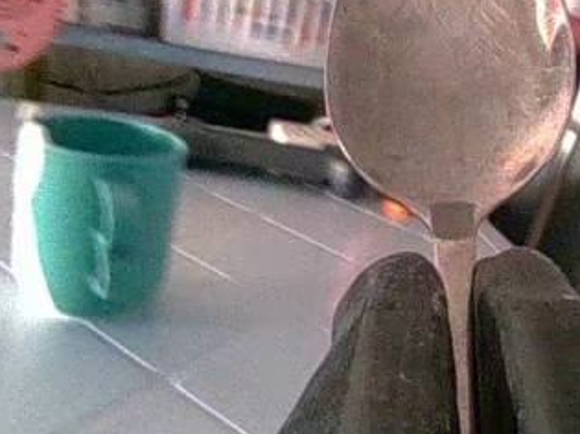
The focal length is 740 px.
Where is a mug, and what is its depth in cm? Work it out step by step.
Pixel: (96, 179)
Endpoints: (15, 204), (170, 228)
Span in pixels = sqrt((170 - 15)^2 + (228 - 204)^2) = 157 px
Real span: about 7.4 cm
Depth = focal length * real span / span in pixels = 740 * 7.4 / 157 = 34.9 cm
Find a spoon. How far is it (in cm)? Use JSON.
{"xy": [448, 68], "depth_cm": 11.7}
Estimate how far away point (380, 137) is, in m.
0.119
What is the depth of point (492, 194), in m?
0.116
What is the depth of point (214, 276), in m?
0.466
